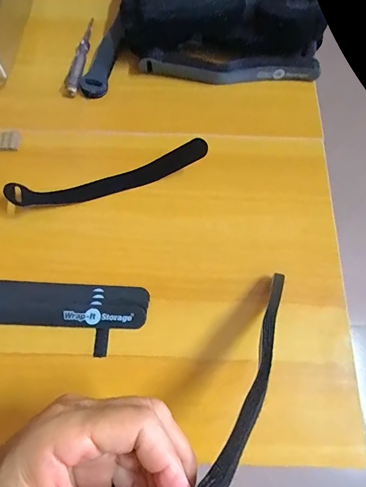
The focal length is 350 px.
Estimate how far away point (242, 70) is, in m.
0.39
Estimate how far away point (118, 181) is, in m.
0.32
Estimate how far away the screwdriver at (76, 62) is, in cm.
40.7
